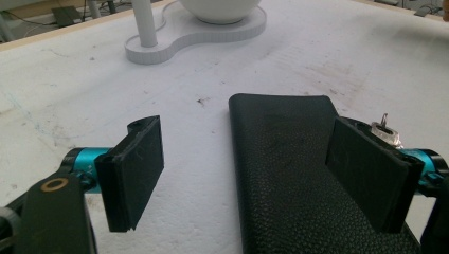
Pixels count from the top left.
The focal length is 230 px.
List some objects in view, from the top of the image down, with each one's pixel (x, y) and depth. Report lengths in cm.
1. white plastic stand: [179, 29], 31.7 cm
2. black leather notebook: [289, 201], 13.6 cm

